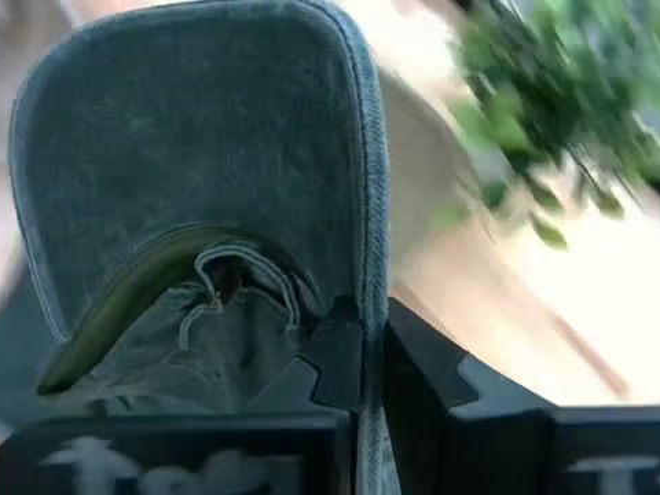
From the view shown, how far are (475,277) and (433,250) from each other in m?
0.04

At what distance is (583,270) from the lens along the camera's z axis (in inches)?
14.26

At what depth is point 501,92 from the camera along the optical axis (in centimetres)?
29.4

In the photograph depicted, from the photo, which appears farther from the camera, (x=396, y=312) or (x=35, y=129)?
(x=35, y=129)

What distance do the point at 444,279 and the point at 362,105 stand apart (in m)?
0.28

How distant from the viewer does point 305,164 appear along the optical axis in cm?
14.8

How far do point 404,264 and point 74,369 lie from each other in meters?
0.25

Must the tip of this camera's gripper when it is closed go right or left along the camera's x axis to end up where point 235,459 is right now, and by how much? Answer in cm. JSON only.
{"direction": "left", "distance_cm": 1.9}

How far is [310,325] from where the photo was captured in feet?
0.51

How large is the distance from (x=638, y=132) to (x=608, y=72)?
4.7 cm

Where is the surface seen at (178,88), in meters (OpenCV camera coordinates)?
(-0.053, -0.055, 0.156)

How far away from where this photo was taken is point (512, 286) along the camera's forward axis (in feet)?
1.18

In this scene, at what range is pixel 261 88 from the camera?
0.15 meters

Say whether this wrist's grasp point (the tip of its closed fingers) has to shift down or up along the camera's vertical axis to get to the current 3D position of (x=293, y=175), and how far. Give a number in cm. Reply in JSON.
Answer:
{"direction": "up", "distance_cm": 4.3}

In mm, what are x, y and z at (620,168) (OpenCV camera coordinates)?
(197, -53, 300)

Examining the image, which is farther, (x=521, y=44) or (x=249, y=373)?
(x=521, y=44)

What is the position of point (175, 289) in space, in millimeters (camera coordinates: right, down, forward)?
(-59, 16, 172)

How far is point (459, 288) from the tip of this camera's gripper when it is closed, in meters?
0.27

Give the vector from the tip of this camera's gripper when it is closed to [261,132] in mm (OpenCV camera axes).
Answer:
(-35, -58, 45)

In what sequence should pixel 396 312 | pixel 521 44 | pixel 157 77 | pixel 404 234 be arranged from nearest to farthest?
pixel 396 312
pixel 157 77
pixel 521 44
pixel 404 234

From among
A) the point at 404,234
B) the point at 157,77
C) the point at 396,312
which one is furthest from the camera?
the point at 404,234

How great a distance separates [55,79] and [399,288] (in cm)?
26.6

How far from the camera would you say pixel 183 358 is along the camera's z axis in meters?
0.17

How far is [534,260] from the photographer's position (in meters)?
0.36

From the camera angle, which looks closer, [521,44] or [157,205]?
[157,205]

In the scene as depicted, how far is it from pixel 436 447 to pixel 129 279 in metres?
0.14

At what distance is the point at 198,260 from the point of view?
16.7 cm
